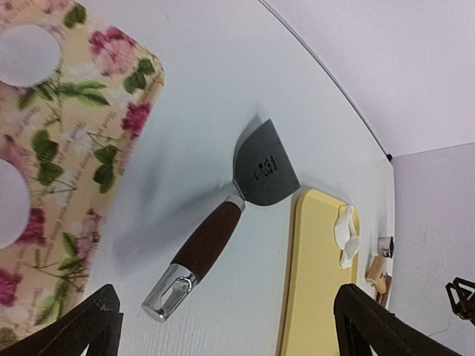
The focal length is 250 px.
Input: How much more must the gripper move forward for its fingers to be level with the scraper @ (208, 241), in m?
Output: 0.072 m
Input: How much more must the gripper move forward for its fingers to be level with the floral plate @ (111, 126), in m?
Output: 0.107 m
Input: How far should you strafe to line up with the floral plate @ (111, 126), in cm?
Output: 9.0 cm to the left
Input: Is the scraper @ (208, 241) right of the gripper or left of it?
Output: left
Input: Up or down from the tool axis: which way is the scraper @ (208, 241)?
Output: down
